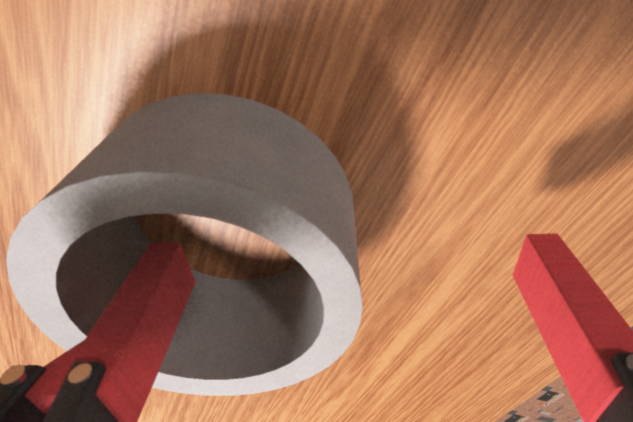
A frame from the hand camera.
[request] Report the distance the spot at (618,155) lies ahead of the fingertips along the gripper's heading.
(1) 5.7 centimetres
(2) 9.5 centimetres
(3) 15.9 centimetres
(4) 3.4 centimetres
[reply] 4
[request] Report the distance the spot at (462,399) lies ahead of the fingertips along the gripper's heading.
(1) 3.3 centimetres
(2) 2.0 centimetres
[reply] 1
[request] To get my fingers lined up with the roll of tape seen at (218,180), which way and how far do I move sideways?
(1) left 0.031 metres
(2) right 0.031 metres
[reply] 1
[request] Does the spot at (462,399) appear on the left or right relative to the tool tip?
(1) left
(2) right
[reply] 2
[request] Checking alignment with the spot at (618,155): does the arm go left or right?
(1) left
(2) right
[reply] 2
